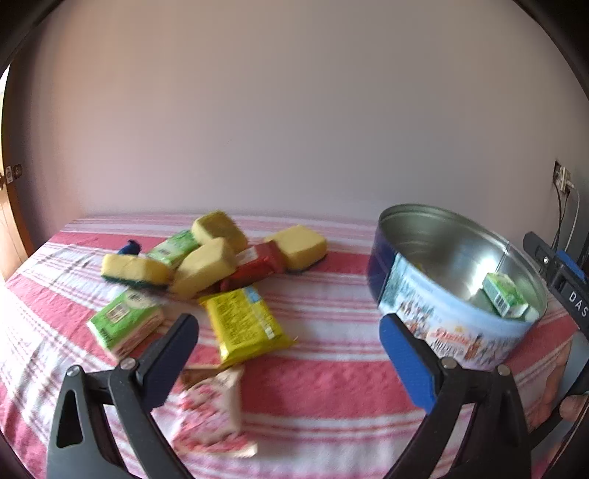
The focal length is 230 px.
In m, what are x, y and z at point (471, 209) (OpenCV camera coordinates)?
(0.425, -0.099, 0.405)

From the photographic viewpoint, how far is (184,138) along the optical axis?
336 mm

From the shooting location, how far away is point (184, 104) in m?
0.301

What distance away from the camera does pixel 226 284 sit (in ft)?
0.707

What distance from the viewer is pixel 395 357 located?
0.291 ft

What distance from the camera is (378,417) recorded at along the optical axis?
0.422 ft

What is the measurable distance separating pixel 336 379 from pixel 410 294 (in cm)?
9.7

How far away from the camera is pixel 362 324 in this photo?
212 millimetres

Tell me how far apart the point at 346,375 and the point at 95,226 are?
529mm

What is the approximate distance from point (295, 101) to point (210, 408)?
15.57 inches

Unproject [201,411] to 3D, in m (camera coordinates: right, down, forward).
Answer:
(-0.056, 0.100, 0.109)

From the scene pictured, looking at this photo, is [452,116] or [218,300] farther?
[452,116]

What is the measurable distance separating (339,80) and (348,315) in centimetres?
34.7

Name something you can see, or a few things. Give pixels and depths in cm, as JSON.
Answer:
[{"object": "red packet", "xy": [258, 265], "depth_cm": 22.6}, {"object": "round metal tin", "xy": [442, 324], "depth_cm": 15.7}, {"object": "green box", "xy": [125, 321], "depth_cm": 14.3}, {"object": "yellow packet", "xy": [243, 326], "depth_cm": 16.9}, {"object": "striped tablecloth", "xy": [331, 369], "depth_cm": 16.9}, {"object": "pink-and-white packet", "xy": [214, 409], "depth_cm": 11.1}]

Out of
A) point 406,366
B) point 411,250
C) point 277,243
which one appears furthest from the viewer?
point 411,250

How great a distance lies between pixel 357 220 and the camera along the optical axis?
425 mm

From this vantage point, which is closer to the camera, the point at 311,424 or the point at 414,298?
the point at 311,424

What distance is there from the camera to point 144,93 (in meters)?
0.276
